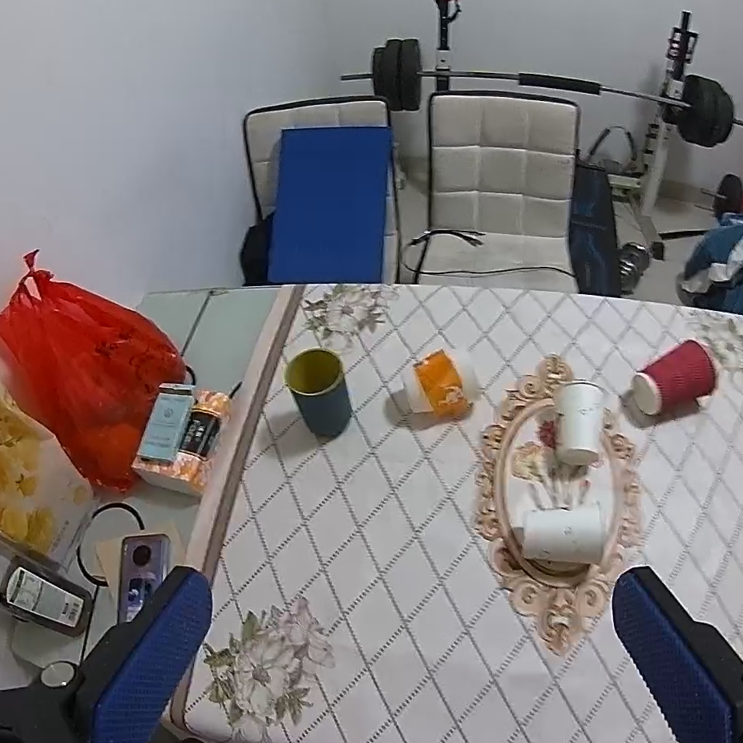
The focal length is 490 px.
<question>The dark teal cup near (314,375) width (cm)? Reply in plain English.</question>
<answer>The real-world width of the dark teal cup near (314,375) is close to 6.4 centimeters.</answer>
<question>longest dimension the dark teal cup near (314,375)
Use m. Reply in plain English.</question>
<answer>The overall length of the dark teal cup near (314,375) works out to 0.112 meters.</answer>
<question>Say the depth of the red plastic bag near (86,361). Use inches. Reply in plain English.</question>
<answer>The red plastic bag near (86,361) sits 21.0 inches from the camera.</answer>
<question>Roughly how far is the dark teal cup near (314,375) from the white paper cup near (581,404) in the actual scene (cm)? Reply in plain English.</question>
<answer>A straight line from the dark teal cup near (314,375) to the white paper cup near (581,404) would be 32.9 centimeters long.</answer>
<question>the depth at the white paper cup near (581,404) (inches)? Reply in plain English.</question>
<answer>The white paper cup near (581,404) lies at roughly 22.7 inches from the camera.</answer>
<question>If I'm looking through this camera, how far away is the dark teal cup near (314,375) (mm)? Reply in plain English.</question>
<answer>Seen from the camera, the dark teal cup near (314,375) lies at a depth of 595 millimeters.</answer>
